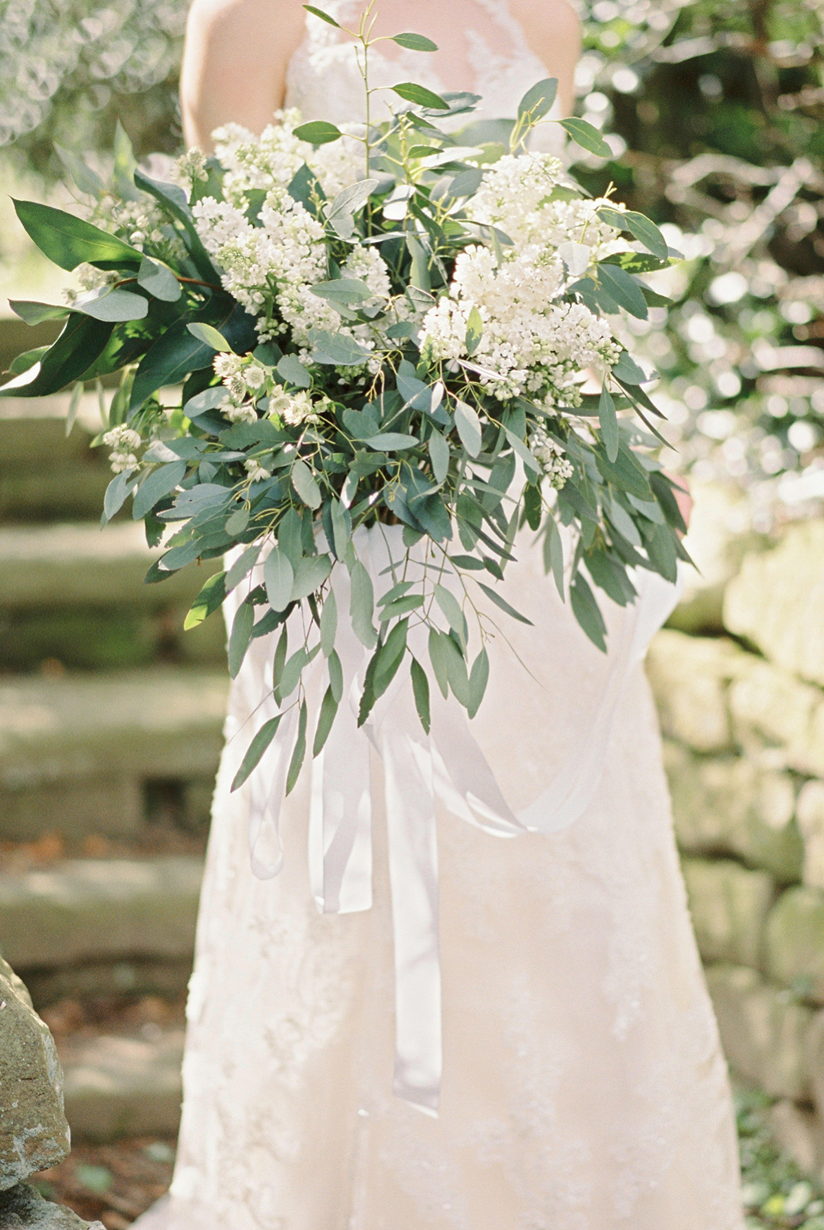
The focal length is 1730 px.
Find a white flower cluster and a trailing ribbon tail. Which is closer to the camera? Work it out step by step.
White flower cluster: at (283, 266), depth: about 162.0 cm
Trailing ribbon tail: at (413, 914), depth: about 189.1 cm
Comparison: 162.0 < 189.1
Closer: white flower cluster
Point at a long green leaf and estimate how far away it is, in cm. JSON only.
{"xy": [74, 239], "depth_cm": 162.8}
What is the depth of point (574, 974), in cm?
207.8
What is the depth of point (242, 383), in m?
1.596
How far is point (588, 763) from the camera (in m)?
1.994
